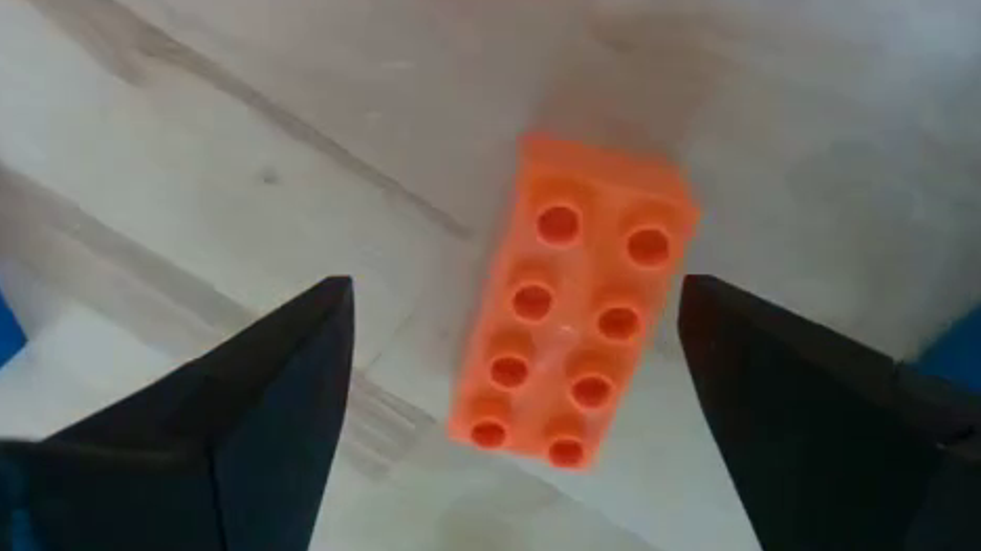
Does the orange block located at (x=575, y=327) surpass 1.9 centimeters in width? Yes.
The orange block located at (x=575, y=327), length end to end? Best guess, 6 centimeters.
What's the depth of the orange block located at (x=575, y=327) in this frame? I'd say 13 centimeters.
